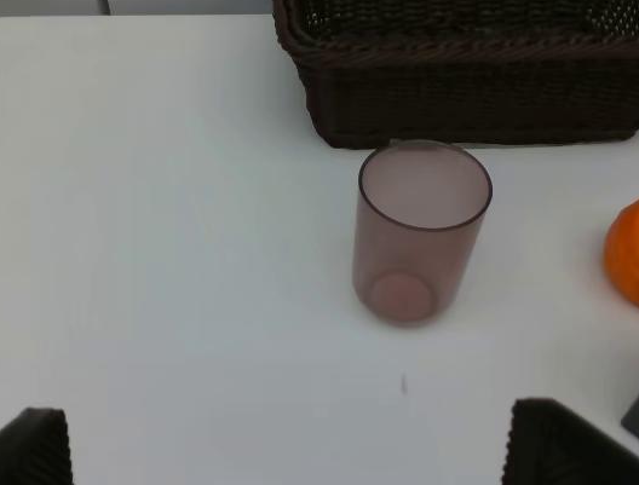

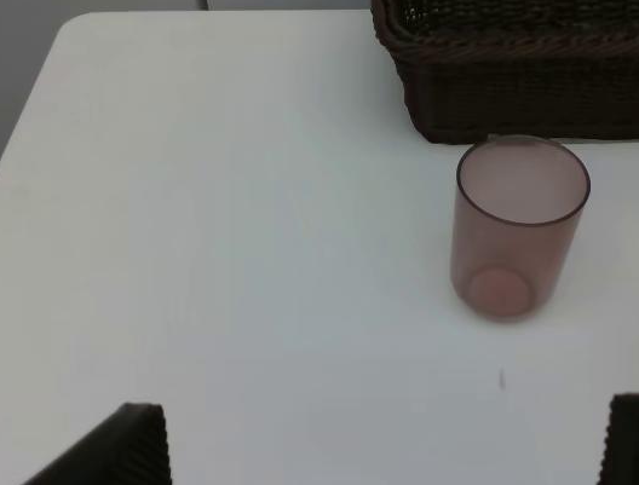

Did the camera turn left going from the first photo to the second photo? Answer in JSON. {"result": "yes"}
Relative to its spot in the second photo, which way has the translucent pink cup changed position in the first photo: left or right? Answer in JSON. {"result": "left"}
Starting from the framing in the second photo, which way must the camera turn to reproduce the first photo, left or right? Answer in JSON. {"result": "right"}
